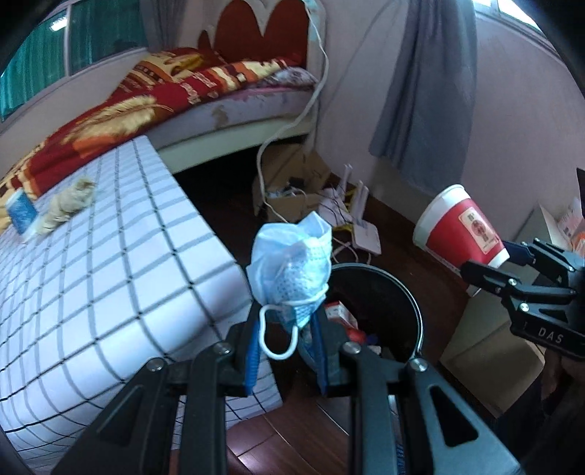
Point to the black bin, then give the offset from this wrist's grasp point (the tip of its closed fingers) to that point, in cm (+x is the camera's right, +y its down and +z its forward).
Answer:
(406, 295), offset (22.8, 5.3, 24.3)

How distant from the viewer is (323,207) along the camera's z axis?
34.61 inches

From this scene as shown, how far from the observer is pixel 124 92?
90.5 cm

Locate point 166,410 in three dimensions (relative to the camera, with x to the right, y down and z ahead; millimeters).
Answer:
(-38, 50, 49)

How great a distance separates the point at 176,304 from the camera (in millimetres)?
140

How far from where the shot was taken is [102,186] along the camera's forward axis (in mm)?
264

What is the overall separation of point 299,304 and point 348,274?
1.174 ft

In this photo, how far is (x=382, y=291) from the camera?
0.427m

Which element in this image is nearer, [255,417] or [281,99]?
[255,417]

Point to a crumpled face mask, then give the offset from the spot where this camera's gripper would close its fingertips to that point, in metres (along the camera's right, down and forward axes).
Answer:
[293, 267], offset (0.003, -0.027, -0.033)

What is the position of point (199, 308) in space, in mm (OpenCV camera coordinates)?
(-61, 42, 146)

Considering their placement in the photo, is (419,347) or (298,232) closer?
(298,232)

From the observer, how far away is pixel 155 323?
0.428 feet

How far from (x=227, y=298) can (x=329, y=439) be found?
484 mm

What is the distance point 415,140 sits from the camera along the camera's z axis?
0.467m

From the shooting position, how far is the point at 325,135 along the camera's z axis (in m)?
0.906

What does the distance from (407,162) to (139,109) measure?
2.463ft

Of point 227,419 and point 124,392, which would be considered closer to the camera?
point 124,392
